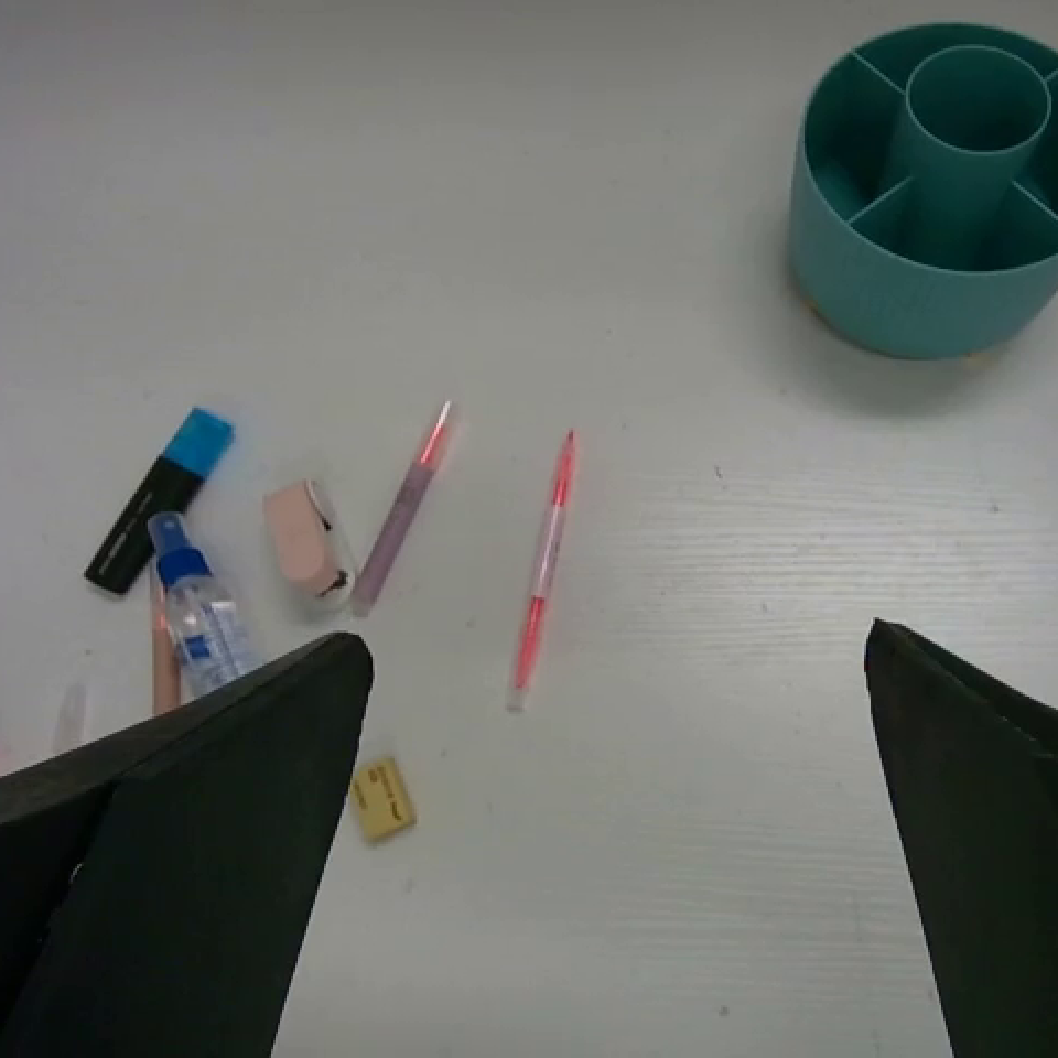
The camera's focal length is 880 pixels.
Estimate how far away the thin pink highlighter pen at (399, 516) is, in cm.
46.5
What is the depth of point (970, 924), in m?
0.10
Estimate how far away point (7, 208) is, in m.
0.53
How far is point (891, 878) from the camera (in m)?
0.38
